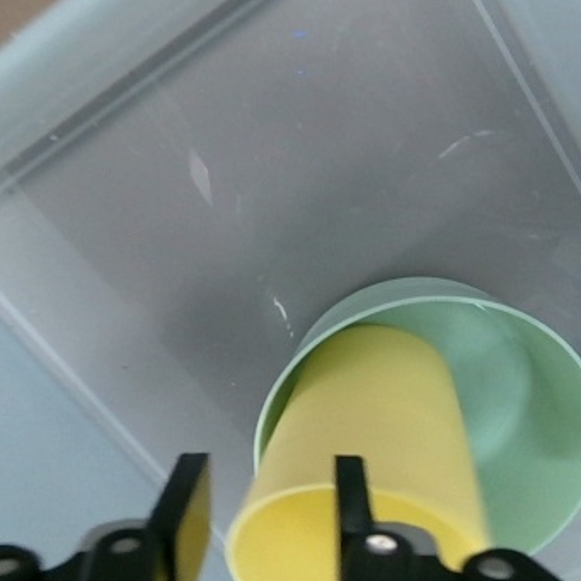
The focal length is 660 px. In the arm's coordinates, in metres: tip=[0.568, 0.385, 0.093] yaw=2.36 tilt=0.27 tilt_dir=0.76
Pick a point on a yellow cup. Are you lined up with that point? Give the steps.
Yellow cup: pixel (372, 396)
Spot straight below the gripper: (281, 372)
Offset right in the image ≈ 0.028 m
Offset up in the image ≈ 0.001 m
Image right, in the arm's axes = (cos(yaw), sin(yaw)) = (cos(2.36), sin(2.36)) = (-0.710, 0.704)
Image up, in the arm's axes = (-sin(yaw), cos(yaw)) = (-0.704, -0.710)
Move = offset right * image right + offset up * image up = 0.028 * (-0.710, 0.704) + 0.001 * (-0.704, -0.710) = (-0.021, 0.019) m
Goal = tip + move = (0.568, 0.385) + (-0.021, 0.019) = (0.547, 0.404) m
Length of the move = sqrt((-0.021)^2 + 0.019^2) = 0.028 m
Lined up (within 0.02 m)? 0.028 >= 0.02, so no
